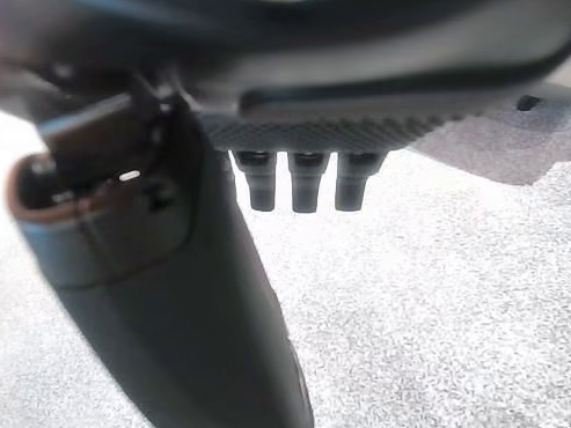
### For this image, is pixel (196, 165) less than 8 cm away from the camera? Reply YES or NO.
YES.

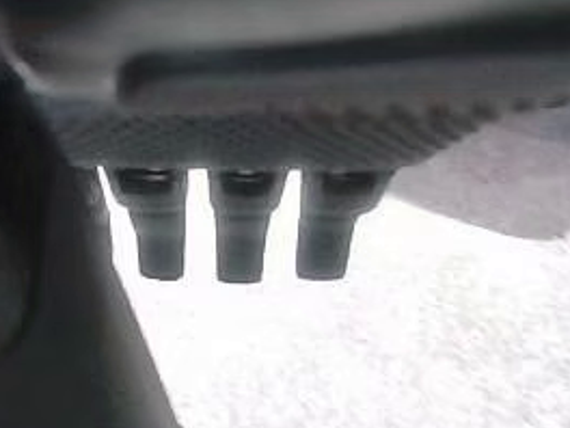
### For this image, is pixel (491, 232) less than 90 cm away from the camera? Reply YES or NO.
YES.

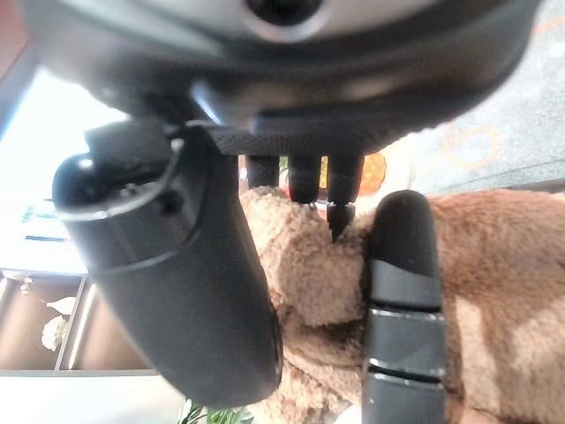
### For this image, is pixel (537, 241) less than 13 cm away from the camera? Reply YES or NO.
YES.

